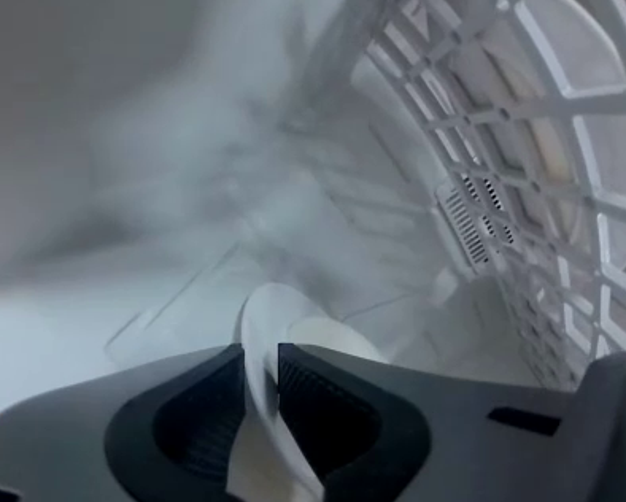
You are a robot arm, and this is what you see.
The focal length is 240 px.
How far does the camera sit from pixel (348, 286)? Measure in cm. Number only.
23.3
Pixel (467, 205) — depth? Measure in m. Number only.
0.208
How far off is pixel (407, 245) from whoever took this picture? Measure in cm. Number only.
22.0
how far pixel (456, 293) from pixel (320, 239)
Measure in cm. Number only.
15.4
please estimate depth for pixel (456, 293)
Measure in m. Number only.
0.239
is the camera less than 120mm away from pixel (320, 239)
No.
